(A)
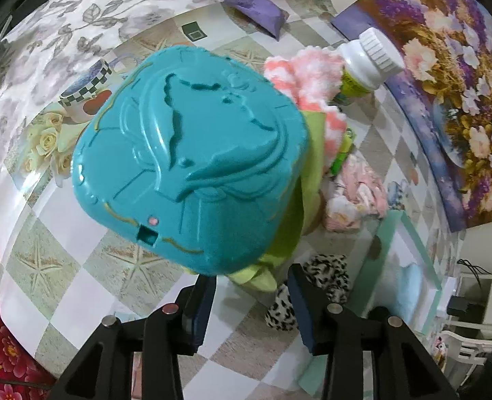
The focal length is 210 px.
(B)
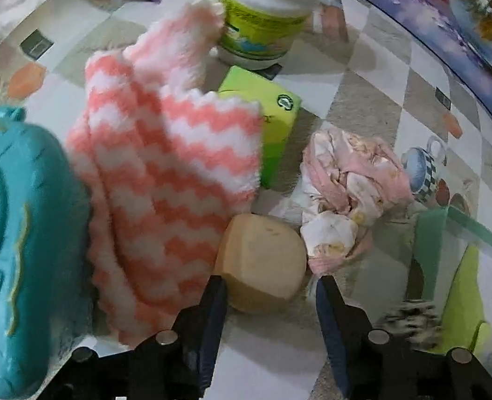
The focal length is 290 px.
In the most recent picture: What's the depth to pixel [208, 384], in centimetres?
Approximately 7.1 cm.
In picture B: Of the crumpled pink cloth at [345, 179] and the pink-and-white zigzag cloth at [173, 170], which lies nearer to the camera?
The pink-and-white zigzag cloth.
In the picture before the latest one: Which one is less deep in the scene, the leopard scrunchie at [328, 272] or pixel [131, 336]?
Pixel [131, 336].
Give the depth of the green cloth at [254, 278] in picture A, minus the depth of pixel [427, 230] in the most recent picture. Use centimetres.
-4.3 cm.
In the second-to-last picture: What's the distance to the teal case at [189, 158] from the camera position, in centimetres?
Approximately 6.2 cm.
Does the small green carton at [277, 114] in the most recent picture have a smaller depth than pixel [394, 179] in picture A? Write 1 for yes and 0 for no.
1
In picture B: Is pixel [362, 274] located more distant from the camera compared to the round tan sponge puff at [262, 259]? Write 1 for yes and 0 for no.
1
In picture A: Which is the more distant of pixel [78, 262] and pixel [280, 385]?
Pixel [280, 385].
